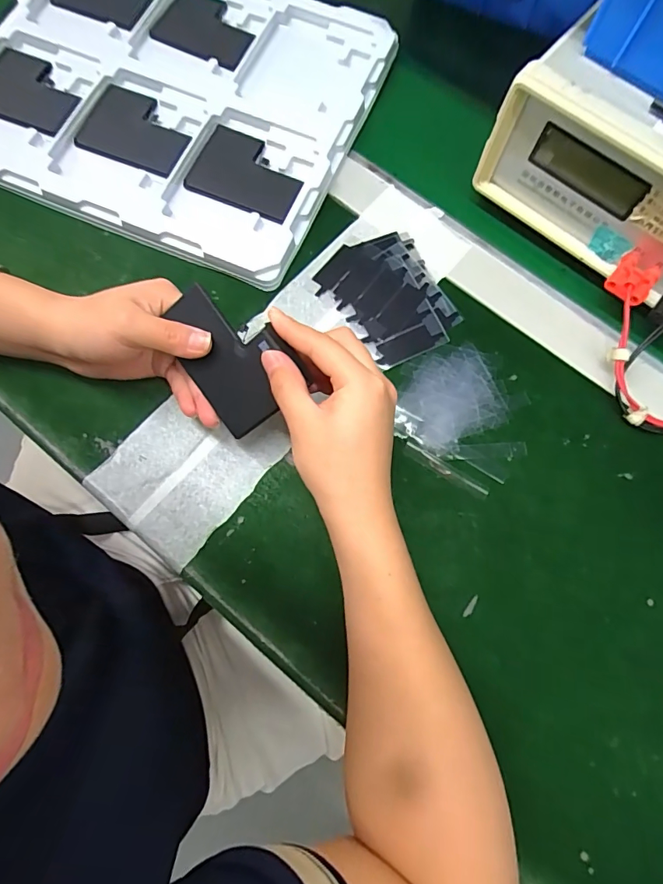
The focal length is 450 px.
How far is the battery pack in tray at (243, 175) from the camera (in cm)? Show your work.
Opposite edges: (198, 155), (298, 193)
Physical span ≈ 8.9 cm
Apparent span = sqrt((298 - 198)^2 + (193 - 155)^2) = 107 px
Depth = focal length * physical span / apparent span = 450 * 8.9 / 107 = 37.4 cm
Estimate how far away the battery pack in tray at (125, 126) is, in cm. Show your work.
Opposite edges: (89, 113), (186, 148)
Physical span ≈ 8.6 cm
Apparent span = sqrt((186 - 89)^2 + (148 - 113)^2) = 103 px
Depth = focal length * physical span / apparent span = 450 * 8.6 / 103 = 37.6 cm
